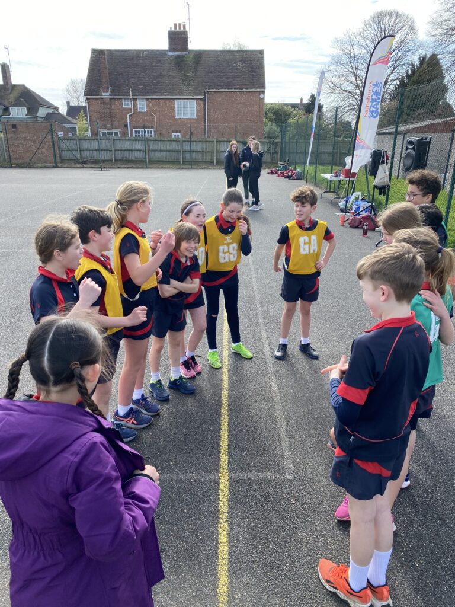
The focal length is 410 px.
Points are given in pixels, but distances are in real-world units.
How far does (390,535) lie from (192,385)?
2.32 m

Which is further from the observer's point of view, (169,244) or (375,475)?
(169,244)

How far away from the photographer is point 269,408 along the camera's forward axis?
3.82 m

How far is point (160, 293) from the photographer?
368cm

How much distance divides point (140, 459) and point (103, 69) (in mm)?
46369

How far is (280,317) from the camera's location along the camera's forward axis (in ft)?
19.0

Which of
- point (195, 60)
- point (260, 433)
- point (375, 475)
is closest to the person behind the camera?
point (375, 475)

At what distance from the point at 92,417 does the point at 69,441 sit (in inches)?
5.1

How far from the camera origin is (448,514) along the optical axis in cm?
269

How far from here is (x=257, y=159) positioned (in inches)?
503

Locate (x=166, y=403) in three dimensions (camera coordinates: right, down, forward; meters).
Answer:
(-0.57, 0.94, 3.87)

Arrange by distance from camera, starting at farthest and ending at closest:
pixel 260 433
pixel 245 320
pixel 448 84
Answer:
1. pixel 448 84
2. pixel 245 320
3. pixel 260 433

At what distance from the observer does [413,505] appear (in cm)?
277

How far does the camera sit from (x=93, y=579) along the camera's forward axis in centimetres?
129

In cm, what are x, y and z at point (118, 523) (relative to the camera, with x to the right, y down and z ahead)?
(-32, 64, 119)

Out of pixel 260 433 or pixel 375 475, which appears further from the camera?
pixel 260 433

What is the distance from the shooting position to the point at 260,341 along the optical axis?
201 inches

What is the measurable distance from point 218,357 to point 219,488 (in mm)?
1935

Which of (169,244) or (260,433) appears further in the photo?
(260,433)

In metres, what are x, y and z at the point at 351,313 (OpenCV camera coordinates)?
(1.77, 0.14, 5.86)

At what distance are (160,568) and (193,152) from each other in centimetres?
3315

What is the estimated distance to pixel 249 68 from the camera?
39656mm

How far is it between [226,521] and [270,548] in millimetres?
322
